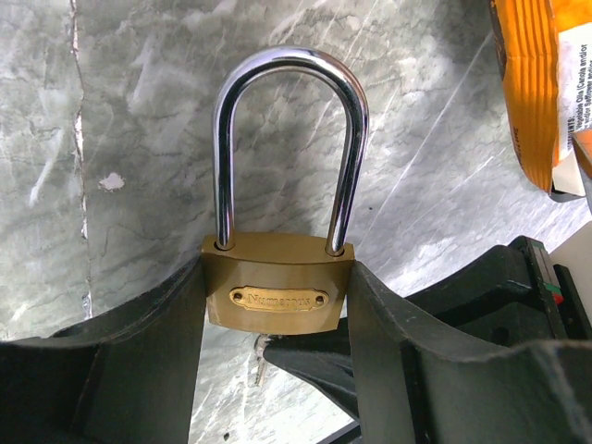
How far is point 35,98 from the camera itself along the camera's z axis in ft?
0.311

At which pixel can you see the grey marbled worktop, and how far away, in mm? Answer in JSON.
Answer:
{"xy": [140, 111], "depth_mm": 111}

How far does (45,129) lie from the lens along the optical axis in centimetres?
9.9

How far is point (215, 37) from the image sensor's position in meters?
0.113

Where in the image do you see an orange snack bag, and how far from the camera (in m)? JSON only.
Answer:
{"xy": [541, 83], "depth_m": 0.140}

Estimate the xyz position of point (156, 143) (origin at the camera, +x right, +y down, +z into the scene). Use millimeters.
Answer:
(-45, -26, 118)

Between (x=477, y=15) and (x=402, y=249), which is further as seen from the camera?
(x=402, y=249)

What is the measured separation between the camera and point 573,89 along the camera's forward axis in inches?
5.45

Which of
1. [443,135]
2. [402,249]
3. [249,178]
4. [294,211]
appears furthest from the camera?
[402,249]

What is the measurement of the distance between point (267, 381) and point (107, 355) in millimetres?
178

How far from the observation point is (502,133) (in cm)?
24.8

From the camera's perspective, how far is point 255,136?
5.45 inches

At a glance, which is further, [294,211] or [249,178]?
[294,211]

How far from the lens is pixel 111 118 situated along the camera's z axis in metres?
0.107

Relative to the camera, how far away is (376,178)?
0.630 feet

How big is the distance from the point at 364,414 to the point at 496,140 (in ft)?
0.712

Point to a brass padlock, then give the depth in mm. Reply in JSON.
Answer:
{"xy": [278, 294], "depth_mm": 137}

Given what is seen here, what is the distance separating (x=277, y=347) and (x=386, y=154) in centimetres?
11.2

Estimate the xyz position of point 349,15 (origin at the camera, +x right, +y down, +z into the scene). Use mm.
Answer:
(21, -80, 137)

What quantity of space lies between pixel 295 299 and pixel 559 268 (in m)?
0.102
